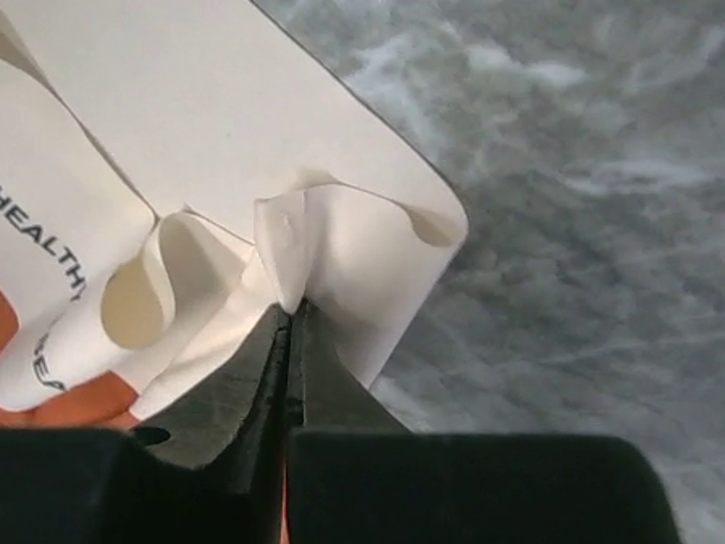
Q: how about point column 443, row 333, is it farther than 3.8 inches from the camera
[1] No
[2] Yes
A: [2]
Q: What's the z-distance of point column 268, row 184 from the camera?
[1] 28.7 inches
[2] 16.3 inches
[3] 5.2 inches
[4] 9.2 inches
A: [3]
Q: Figure out whether point column 212, row 360 or point column 284, row 412 is nearer the camera.
[1] point column 212, row 360
[2] point column 284, row 412
A: [2]
Q: What's the length of the vector from point column 284, row 412 to point column 257, row 205?
[1] 3.7 inches
[2] 2.2 inches
A: [2]
Q: camera to point column 674, row 108 distance pls
[1] 1.0 inches
[2] 2.5 inches
[3] 4.0 inches
[4] 1.6 inches
A: [3]
Q: If I'm looking through this camera, how far away is point column 698, row 20?
[1] 1.7 inches
[2] 0.4 inches
[3] 0.8 inches
[4] 3.6 inches
A: [4]
Q: i need the depth for point column 257, row 205
[1] 5.3 inches
[2] 9.5 inches
A: [1]
